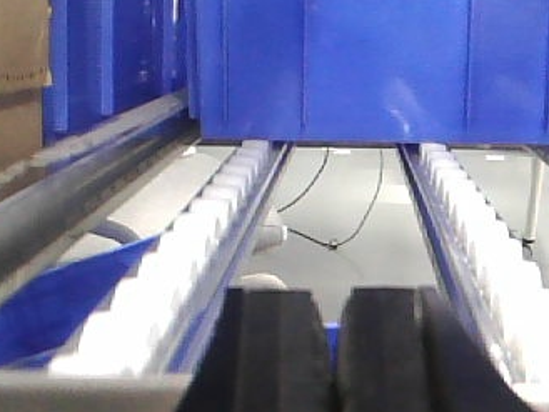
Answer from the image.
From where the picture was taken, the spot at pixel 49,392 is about 18 centimeters away.
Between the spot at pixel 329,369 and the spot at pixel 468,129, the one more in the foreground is the spot at pixel 329,369.
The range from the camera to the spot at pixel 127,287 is 35 centimeters.
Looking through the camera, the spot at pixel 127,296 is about 34 centimeters away.
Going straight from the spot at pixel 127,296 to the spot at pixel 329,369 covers 25 centimeters.
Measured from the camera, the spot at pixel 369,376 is 9 centimeters away.
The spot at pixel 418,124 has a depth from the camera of 68 centimeters.
